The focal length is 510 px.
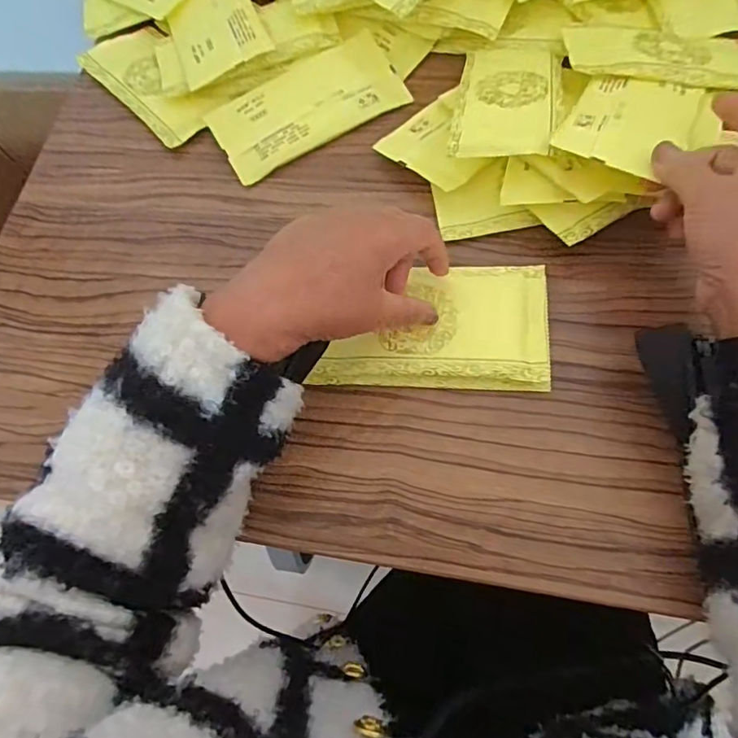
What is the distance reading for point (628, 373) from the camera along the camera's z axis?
347 millimetres

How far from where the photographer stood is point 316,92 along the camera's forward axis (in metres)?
0.46

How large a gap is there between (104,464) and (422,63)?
17.30 inches

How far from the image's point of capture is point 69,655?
25.8 cm

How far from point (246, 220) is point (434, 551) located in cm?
30.3

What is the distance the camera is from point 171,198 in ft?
1.50

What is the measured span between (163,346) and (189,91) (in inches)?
13.04

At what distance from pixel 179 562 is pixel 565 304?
31.1cm

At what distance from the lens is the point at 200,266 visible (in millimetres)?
430

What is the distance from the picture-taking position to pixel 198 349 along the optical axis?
0.837 ft

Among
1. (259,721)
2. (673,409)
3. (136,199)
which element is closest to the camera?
(259,721)

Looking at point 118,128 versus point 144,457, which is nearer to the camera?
point 144,457

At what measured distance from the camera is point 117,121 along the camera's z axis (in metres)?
0.50

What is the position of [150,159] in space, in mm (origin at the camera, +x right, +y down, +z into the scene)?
(-202, -194, 476)

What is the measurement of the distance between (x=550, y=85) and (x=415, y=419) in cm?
28.8

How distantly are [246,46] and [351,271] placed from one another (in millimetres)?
321

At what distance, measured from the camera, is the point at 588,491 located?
323mm

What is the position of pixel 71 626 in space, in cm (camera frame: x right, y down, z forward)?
(-15.1, 13.1, 26.1)

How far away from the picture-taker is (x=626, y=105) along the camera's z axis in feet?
1.21

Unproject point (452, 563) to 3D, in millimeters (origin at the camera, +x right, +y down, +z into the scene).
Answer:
(52, 121, 319)

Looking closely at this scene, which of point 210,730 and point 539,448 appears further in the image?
point 539,448

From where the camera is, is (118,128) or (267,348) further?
(118,128)

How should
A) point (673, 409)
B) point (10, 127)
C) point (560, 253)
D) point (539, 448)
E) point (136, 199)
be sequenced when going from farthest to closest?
point (10, 127) > point (136, 199) > point (560, 253) > point (539, 448) > point (673, 409)
